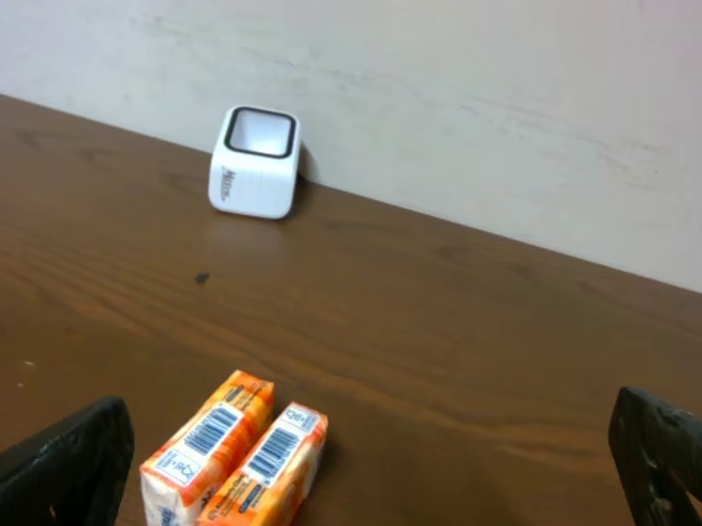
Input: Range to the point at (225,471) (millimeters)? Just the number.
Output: 212
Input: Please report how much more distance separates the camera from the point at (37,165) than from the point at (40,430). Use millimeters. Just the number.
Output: 257
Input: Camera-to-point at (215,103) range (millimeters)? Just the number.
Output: 615
